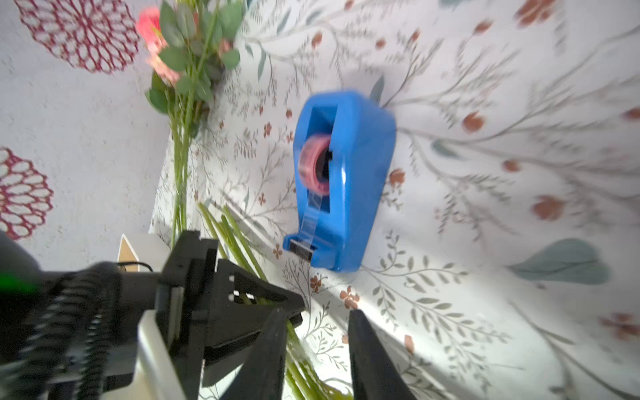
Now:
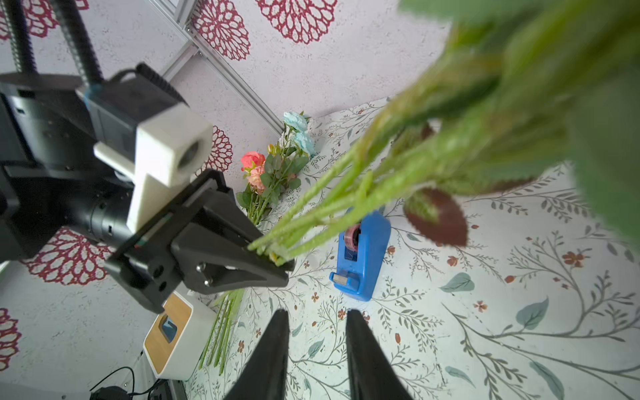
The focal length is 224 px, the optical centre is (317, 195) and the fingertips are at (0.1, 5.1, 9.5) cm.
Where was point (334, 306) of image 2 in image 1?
[304, 270]
